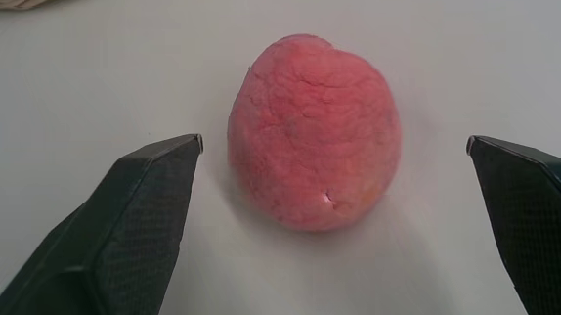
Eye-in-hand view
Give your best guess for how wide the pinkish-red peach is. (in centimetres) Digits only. 5.9
